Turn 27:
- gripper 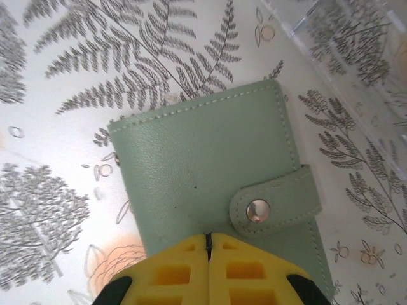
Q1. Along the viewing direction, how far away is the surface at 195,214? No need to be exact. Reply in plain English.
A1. I'd say 105 mm.

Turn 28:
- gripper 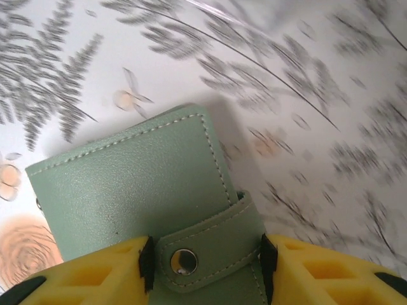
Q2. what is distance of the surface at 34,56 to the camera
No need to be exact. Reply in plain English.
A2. It's 111 mm away.

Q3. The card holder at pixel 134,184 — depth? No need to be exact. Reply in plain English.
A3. Around 91 mm.

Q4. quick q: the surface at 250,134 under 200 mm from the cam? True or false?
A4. true

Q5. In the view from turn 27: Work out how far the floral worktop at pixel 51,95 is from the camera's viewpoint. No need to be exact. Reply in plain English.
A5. Its depth is about 117 mm.

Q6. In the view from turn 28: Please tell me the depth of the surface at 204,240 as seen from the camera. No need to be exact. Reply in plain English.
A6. I'd estimate 88 mm.

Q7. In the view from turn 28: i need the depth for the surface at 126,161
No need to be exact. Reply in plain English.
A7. 91 mm, roughly.

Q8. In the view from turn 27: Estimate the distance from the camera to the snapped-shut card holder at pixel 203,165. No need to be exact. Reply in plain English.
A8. Roughly 106 mm.

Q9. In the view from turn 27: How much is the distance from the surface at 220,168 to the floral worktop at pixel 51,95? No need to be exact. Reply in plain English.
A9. It comes to 87 mm.

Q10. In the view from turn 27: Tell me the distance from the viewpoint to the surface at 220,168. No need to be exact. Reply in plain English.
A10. Looks like 106 mm.

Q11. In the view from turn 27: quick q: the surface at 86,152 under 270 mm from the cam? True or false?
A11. true

